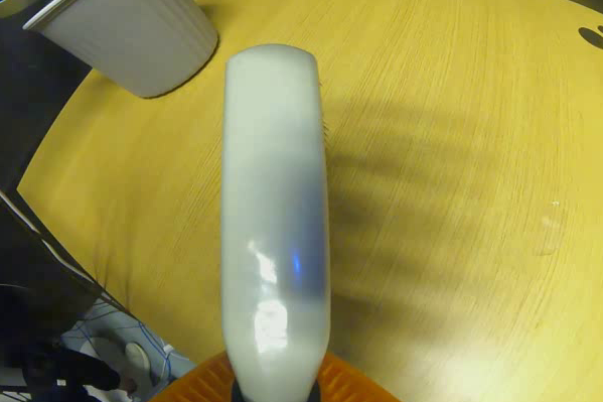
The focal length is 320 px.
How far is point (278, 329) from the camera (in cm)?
9.3
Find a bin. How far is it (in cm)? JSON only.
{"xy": [129, 20], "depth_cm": 28.0}
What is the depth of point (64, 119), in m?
0.57
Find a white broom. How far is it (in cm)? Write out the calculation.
Position in the image: (276, 197)
Endpoints: (221, 305), (329, 305)
Size in pixels = 329 - 221 = 108 px
Physical size ≈ 3.5 cm
Depth = focal length × physical size / size in pixels = 320 × 3.5 / 108 = 10.4 cm
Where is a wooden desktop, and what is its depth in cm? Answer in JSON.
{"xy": [480, 178], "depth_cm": 23.6}
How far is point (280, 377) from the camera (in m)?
0.09
